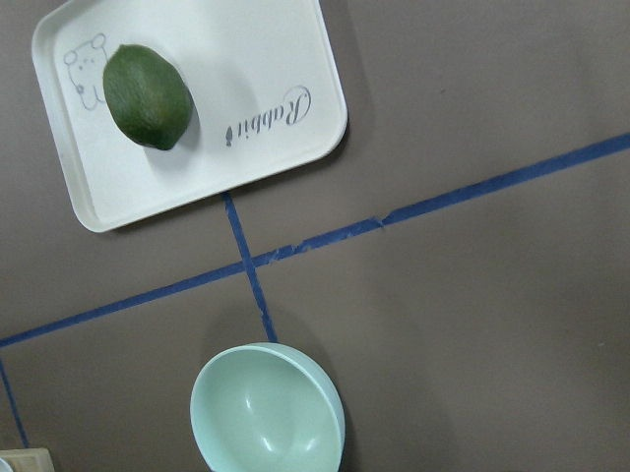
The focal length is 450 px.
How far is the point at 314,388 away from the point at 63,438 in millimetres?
345

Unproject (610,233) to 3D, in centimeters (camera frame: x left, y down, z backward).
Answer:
(-19.3, -0.1, -29.7)

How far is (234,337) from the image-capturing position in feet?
1.376

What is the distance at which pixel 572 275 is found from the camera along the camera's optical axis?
308 mm

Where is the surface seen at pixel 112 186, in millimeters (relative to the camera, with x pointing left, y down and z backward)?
(202, -48, -452)

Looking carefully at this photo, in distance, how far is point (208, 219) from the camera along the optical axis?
0.415m

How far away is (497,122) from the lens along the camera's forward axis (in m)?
0.316

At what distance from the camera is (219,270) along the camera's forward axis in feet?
1.368

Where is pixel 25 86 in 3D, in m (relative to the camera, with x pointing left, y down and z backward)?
(0.312, -0.160, -0.486)

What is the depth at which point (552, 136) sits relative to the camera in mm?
304

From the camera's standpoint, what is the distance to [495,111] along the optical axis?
1.036 feet

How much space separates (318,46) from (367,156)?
0.095 meters

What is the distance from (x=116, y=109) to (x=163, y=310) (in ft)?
0.634

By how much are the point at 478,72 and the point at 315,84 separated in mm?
122

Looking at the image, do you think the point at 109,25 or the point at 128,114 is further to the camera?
the point at 109,25

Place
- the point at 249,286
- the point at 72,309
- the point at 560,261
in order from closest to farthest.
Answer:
1. the point at 560,261
2. the point at 249,286
3. the point at 72,309

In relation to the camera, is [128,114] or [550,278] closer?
[550,278]

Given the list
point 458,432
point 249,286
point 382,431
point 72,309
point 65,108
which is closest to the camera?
point 458,432

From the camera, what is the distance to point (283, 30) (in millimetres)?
367

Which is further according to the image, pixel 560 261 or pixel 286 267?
pixel 286 267

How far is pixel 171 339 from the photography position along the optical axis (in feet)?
1.470

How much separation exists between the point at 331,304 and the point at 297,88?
179mm

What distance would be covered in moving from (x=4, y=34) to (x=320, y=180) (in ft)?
1.311
